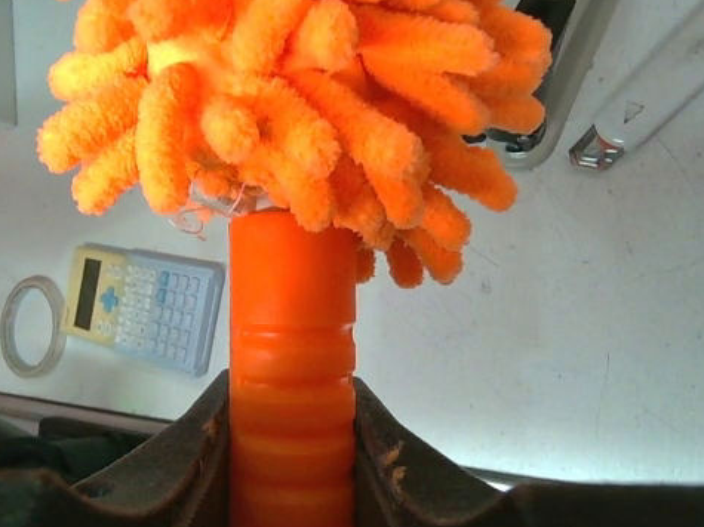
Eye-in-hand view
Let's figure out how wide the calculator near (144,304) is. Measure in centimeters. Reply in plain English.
Close to 8.3cm.

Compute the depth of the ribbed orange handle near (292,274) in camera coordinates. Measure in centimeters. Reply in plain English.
10.3cm, roughly.

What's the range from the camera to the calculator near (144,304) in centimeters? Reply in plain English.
I'd estimate 45.4cm.

